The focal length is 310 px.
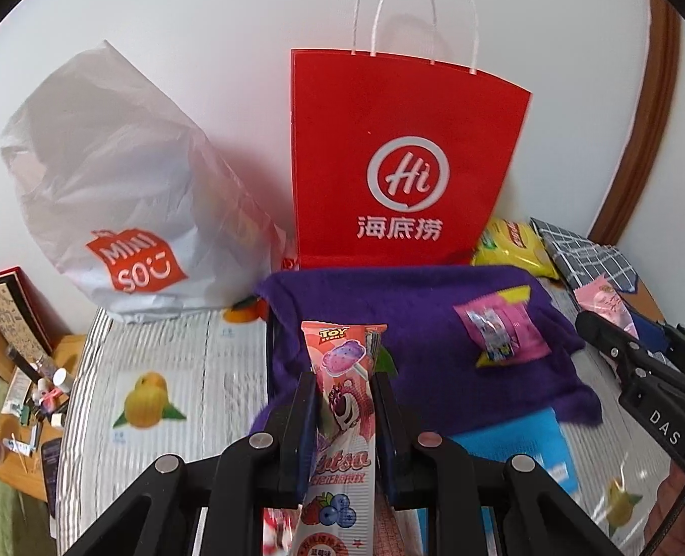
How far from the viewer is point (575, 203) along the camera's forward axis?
504 mm

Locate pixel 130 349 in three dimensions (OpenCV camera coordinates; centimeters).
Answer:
(-24.9, 7.8, 29.4)

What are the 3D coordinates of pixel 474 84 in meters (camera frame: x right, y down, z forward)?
(0.118, -0.179, 0.223)

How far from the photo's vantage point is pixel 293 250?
428mm

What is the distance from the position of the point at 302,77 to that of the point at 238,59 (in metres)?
0.147

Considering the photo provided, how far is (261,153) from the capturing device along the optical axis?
368 mm

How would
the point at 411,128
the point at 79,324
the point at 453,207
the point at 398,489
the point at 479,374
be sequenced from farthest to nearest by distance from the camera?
the point at 79,324, the point at 453,207, the point at 479,374, the point at 411,128, the point at 398,489

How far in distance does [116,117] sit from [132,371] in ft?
0.850

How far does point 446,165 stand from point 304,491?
0.301 meters

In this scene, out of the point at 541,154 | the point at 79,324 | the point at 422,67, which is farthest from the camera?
the point at 79,324

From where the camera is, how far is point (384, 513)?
67 mm

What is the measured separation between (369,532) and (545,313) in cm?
36.4

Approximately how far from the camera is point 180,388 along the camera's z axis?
27.0cm

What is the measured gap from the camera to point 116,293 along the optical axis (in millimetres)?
278

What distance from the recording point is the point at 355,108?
0.784ft

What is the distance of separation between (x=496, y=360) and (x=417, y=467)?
0.274 meters

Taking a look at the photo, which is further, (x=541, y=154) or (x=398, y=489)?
(x=541, y=154)

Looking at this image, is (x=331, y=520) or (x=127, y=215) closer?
(x=331, y=520)

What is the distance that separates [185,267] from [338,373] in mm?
228

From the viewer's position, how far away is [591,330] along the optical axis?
137mm

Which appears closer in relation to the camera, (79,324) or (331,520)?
(331,520)

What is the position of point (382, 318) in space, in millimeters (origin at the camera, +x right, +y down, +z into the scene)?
(45, 45, 349)

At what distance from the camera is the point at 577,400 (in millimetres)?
241
